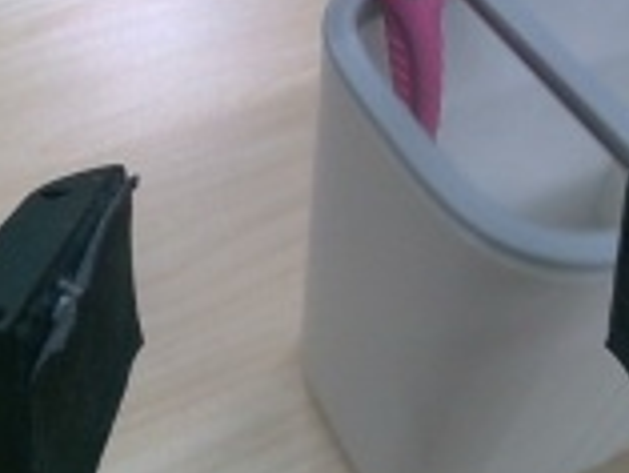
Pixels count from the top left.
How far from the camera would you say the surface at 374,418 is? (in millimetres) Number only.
192
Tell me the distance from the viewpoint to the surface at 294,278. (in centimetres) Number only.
25.5
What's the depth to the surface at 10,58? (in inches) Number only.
11.9
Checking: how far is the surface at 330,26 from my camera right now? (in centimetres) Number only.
15.1
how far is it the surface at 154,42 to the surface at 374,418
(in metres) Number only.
0.180
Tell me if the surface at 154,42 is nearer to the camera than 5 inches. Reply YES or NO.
NO.
